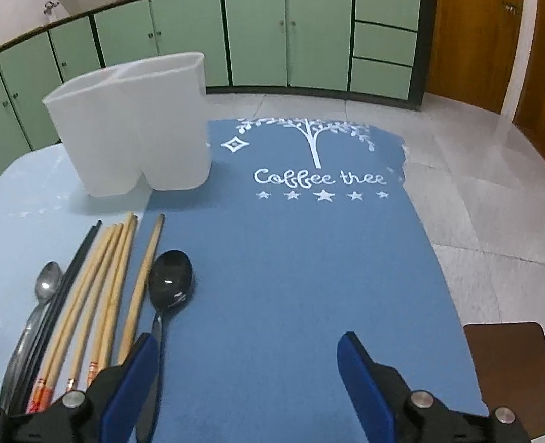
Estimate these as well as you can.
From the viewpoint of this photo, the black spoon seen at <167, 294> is 0.197m away.
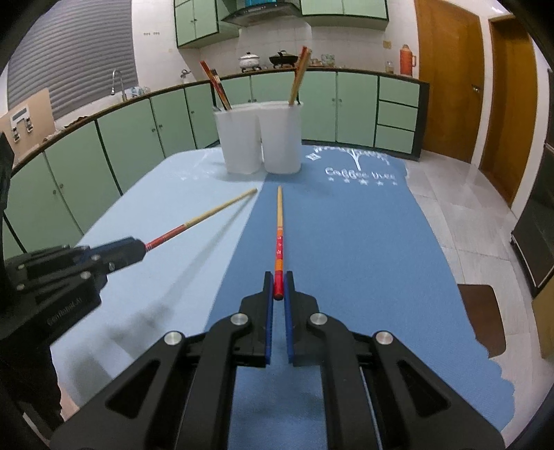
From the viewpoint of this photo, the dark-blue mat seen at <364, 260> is 0.210m away.
